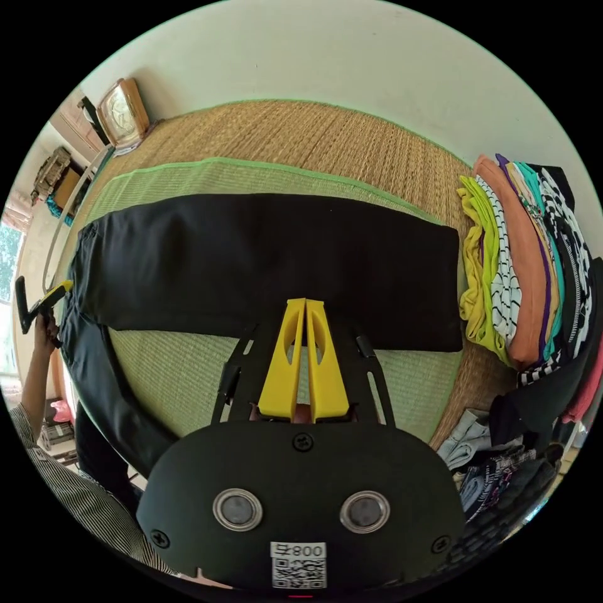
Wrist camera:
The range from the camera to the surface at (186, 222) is 8 inches.
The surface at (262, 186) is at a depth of 8 inches.
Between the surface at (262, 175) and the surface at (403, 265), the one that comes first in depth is the surface at (403, 265).
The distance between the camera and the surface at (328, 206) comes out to 8 inches.
